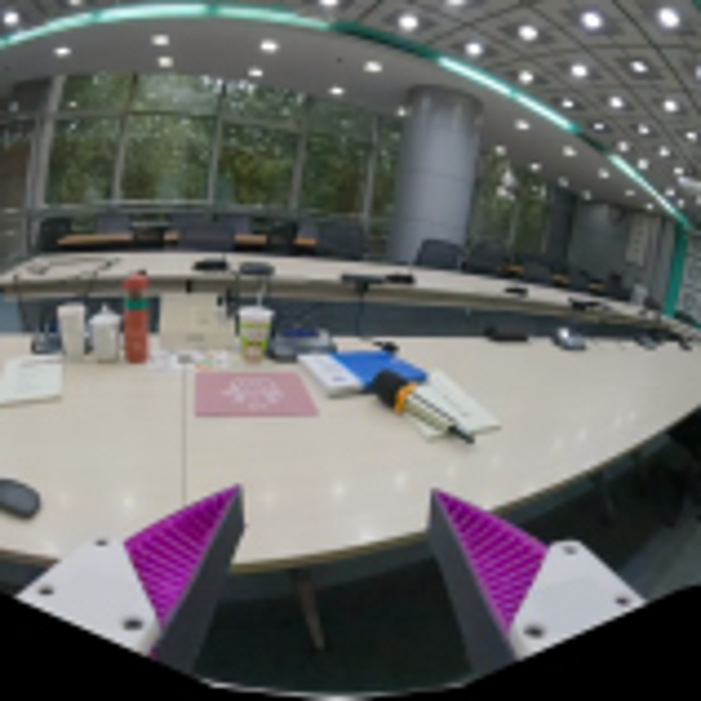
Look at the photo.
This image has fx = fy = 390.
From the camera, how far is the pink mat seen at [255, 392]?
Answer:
About 0.9 m
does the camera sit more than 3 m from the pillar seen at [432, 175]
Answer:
Yes
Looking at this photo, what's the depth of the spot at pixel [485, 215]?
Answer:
About 7.1 m
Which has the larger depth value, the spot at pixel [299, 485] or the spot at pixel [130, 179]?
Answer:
The spot at pixel [130, 179]
